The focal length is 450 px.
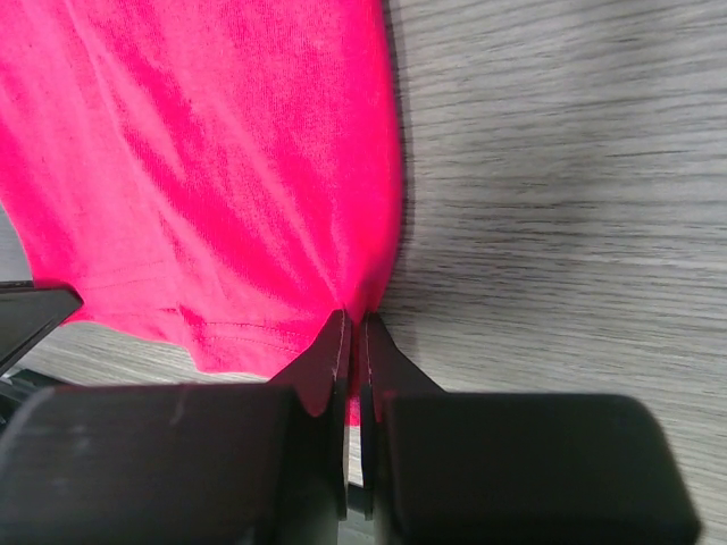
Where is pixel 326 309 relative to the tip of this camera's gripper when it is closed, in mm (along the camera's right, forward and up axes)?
(-10, 1, 5)

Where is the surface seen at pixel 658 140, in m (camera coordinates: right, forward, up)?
(0.062, 0.093, 0.028)

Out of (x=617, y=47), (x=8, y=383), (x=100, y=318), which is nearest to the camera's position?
(x=617, y=47)

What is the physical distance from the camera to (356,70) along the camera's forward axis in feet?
0.370

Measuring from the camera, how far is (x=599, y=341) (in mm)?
117

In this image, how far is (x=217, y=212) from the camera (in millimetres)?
157

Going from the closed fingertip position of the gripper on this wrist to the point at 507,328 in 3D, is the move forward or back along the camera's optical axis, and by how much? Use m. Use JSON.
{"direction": "back", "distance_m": 0.020}

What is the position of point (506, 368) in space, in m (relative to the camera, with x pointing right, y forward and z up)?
(0.043, 0.135, -0.029)

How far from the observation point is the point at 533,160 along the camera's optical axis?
0.348 ft

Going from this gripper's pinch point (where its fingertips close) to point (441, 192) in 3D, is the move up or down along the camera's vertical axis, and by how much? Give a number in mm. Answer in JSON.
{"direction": "up", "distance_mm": 40}

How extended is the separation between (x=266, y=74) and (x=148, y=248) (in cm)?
10.2

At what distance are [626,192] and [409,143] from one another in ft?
0.176

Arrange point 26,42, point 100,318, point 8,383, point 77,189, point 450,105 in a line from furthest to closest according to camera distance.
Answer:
1. point 8,383
2. point 100,318
3. point 77,189
4. point 26,42
5. point 450,105

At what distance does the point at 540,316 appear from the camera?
12.2 cm

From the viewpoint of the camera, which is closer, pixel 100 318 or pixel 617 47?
pixel 617 47

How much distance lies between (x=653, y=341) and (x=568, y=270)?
0.027m

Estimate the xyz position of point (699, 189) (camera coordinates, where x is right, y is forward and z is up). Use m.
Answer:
(0.070, 0.093, 0.017)

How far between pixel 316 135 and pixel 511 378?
93 millimetres

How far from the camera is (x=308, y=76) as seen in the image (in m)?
0.120

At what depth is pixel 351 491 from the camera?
0.202 m

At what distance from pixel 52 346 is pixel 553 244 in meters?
0.333

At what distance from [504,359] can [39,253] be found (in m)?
0.231

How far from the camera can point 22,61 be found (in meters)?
0.175

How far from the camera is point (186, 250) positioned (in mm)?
173

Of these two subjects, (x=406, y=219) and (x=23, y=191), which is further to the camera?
(x=23, y=191)

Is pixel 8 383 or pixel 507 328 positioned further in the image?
pixel 8 383

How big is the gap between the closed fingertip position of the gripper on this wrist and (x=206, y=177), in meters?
0.073
